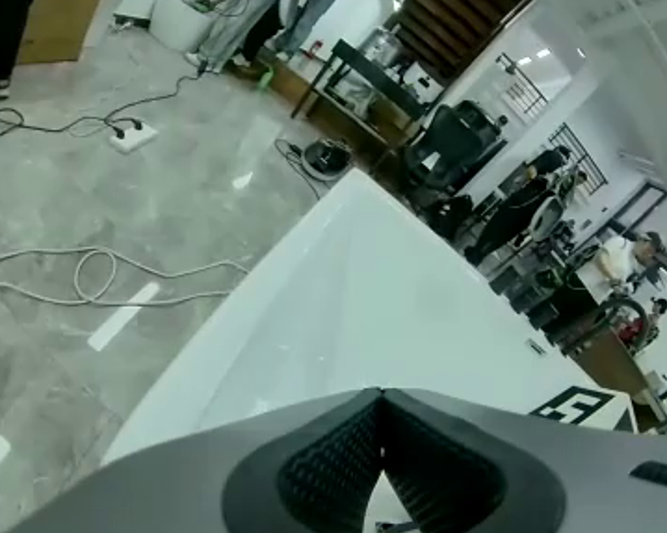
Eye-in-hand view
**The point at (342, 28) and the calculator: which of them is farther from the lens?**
calculator not found

**Which is closer to the camera if you compare the white power strip and the point at (359, 25)?**
the white power strip

